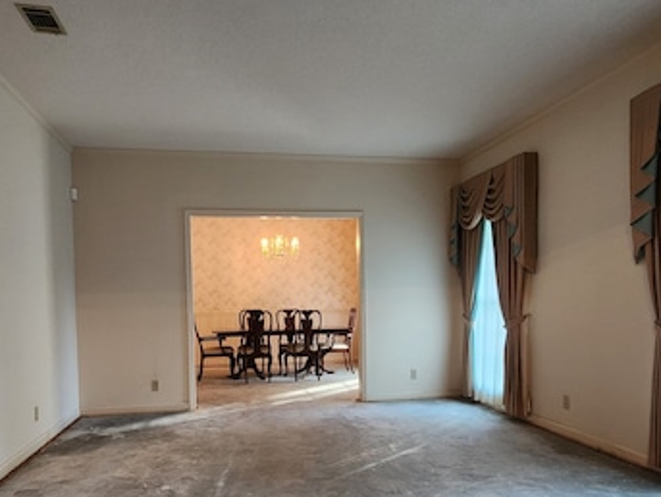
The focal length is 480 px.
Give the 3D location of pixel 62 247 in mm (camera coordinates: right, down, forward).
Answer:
(-2431, 22, 4301)

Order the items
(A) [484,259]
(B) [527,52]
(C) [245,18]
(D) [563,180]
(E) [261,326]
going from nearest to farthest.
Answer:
(C) [245,18]
(B) [527,52]
(D) [563,180]
(A) [484,259]
(E) [261,326]

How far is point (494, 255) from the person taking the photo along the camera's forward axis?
4.74 meters

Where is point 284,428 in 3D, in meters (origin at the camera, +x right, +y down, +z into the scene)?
(-0.41, 1.58, 3.99)

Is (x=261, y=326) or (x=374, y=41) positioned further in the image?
(x=261, y=326)

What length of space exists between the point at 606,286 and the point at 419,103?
6.27 ft

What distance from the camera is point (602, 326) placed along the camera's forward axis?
11.3ft

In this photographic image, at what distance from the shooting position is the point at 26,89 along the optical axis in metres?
3.46

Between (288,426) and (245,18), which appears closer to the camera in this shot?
(245,18)

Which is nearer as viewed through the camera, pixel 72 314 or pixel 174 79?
pixel 174 79

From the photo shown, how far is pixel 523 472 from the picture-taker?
2916 mm

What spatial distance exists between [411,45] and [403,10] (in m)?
0.37

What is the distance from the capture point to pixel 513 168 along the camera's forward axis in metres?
4.38

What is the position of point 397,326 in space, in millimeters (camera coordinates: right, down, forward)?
(723, 897, 5275)

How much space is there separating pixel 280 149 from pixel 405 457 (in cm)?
316

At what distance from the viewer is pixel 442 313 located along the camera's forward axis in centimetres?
540

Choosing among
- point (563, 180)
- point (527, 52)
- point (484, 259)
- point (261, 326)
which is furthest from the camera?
point (261, 326)

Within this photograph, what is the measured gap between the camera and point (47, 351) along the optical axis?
372 centimetres

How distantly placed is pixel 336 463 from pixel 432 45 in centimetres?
268

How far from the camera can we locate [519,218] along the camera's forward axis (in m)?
4.25

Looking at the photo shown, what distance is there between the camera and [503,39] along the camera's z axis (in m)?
3.11

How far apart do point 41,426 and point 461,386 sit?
413cm

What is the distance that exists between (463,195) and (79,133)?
147 inches
